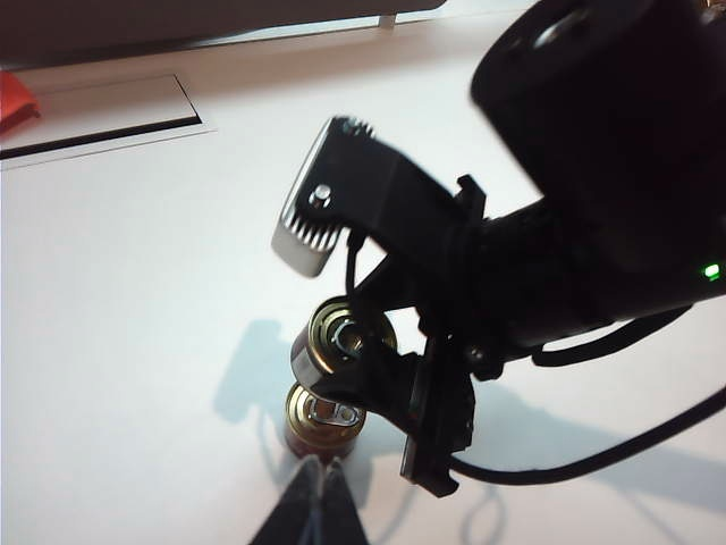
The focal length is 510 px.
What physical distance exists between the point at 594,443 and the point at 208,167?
0.423 metres

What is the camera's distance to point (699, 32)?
11.9 cm

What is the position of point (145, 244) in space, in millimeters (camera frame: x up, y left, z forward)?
(25, 193, 440)

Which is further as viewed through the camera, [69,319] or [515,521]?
[69,319]

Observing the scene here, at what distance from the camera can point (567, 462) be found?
15.15 inches

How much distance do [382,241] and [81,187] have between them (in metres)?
0.392

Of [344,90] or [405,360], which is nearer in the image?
[405,360]

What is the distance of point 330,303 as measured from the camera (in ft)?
0.955

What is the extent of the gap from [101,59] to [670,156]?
629 mm

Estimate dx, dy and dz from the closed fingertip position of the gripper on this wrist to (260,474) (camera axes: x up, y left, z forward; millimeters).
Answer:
(-95, 65, 248)

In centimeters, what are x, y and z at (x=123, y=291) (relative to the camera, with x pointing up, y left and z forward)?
(-1.4, 19.8, 41.0)

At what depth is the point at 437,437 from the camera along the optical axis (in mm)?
195

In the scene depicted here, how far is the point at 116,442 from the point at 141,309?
0.343 feet

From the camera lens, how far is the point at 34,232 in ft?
1.407

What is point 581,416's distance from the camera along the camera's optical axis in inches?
16.18

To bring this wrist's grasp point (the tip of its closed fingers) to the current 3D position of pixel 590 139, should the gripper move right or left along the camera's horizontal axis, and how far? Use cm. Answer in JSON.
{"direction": "right", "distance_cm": 6.5}

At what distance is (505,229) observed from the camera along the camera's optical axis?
0.202 m

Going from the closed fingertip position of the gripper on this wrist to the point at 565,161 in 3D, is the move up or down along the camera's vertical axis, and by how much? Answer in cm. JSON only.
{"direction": "up", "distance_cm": 6.8}

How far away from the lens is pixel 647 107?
12.5cm

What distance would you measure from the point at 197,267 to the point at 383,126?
0.285 metres

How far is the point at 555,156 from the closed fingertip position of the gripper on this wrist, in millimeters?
102

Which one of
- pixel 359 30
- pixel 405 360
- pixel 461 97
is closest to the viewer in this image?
pixel 405 360

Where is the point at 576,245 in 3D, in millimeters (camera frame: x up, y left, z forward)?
(10, -69, 175)

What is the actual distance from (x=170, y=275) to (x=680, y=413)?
429 millimetres

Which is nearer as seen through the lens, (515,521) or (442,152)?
(515,521)

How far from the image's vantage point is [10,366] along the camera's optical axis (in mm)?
358

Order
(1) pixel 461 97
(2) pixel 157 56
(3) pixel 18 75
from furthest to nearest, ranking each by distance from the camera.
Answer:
(1) pixel 461 97, (2) pixel 157 56, (3) pixel 18 75
